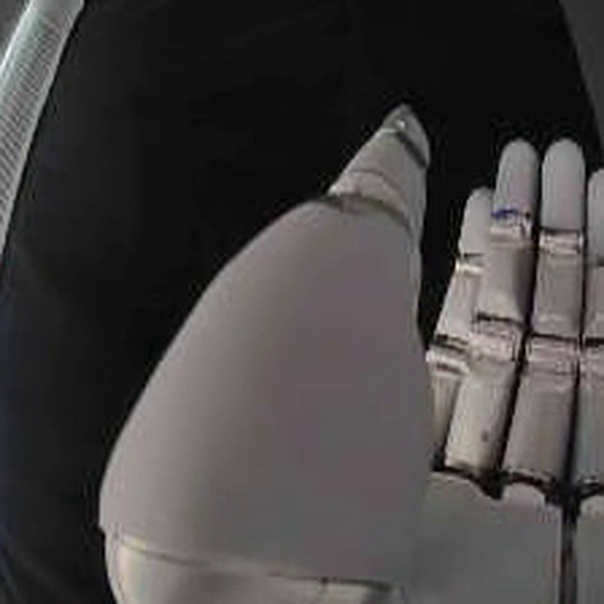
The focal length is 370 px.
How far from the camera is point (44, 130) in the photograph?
1.15 meters

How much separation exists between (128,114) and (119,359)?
55.4 cm

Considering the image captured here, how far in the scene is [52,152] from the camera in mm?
1083

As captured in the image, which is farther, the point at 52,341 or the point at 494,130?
the point at 52,341

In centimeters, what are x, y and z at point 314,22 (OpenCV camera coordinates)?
(1.3, -52.0, 76.3)

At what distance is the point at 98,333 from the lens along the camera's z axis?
2.692 ft

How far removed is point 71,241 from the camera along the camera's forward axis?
928 millimetres

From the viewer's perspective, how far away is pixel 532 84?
0.51m

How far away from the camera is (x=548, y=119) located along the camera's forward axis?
0.49 metres

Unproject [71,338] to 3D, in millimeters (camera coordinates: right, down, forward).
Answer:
(-589, 84, 855)

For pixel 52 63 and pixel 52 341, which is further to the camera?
pixel 52 63

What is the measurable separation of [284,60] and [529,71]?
0.53m

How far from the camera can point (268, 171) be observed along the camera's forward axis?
0.72 m

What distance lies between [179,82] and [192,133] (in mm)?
173

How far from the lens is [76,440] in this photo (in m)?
0.79

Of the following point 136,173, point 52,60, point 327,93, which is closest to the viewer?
point 327,93

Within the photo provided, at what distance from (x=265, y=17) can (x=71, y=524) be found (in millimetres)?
1106

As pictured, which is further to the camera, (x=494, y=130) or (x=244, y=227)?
(x=244, y=227)

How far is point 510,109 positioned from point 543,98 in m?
0.06

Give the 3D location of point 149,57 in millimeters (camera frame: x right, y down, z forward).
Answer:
(-481, -568, 975)

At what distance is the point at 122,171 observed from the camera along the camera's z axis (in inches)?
35.42

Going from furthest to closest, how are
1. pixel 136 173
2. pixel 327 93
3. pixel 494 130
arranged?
1. pixel 136 173
2. pixel 327 93
3. pixel 494 130

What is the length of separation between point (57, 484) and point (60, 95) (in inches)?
42.05
